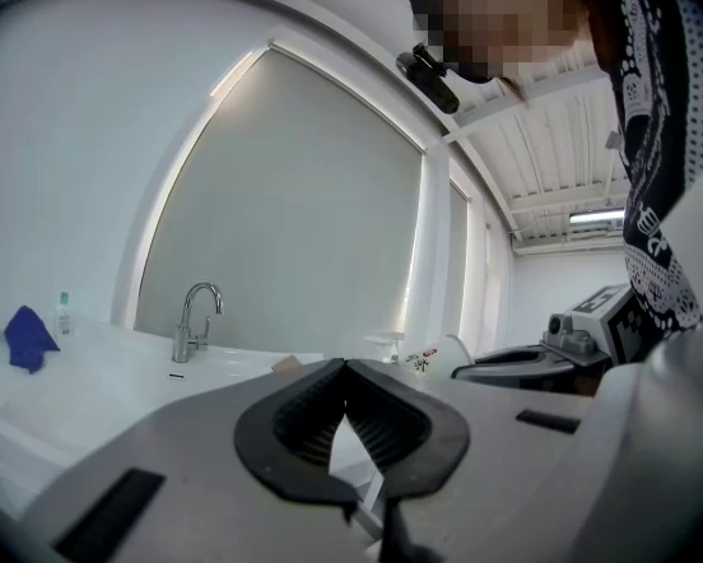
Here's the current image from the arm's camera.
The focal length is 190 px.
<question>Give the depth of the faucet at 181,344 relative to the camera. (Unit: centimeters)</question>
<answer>43.8</answer>
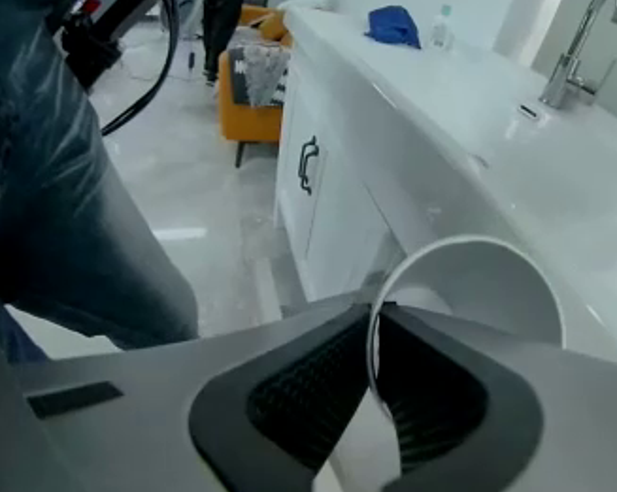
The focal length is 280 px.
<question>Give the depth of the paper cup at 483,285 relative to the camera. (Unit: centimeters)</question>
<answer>11.8</answer>
